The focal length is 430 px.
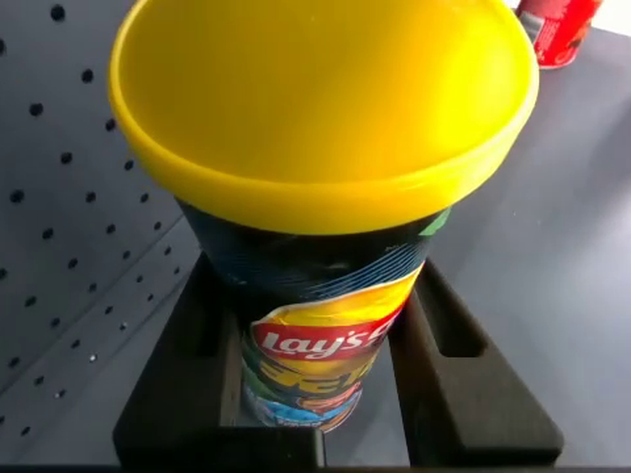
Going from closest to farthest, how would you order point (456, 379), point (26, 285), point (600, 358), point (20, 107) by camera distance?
point (456, 379)
point (20, 107)
point (26, 285)
point (600, 358)

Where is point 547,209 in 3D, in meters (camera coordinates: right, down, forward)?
(0.167, -0.019, 0.322)

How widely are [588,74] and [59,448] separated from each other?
20.52 inches

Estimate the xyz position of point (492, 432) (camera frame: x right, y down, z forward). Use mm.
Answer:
(26, 29, 64)

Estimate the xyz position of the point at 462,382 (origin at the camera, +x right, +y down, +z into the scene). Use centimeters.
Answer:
(2.4, 2.4, 7.2)

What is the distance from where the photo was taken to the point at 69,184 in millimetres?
195

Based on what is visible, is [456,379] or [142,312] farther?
[142,312]

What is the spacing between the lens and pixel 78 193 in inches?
7.93

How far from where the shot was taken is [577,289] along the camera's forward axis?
0.280m

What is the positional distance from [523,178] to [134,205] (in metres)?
0.285

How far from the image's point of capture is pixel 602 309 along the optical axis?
0.891 ft

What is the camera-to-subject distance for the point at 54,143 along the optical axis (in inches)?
7.13

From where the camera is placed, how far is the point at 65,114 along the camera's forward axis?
0.180 metres

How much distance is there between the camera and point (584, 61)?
1.423ft

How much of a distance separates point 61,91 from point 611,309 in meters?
0.322

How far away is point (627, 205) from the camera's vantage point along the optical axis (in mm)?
322

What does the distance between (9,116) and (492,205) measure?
30.2cm

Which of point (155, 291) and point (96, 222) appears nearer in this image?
point (96, 222)

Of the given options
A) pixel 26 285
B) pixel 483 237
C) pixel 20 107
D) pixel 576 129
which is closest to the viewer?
pixel 20 107

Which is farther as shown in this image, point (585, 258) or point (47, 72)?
point (585, 258)

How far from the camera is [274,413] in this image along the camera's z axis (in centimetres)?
12.3

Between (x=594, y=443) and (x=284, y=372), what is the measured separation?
0.209 metres

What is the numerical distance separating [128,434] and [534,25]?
451mm
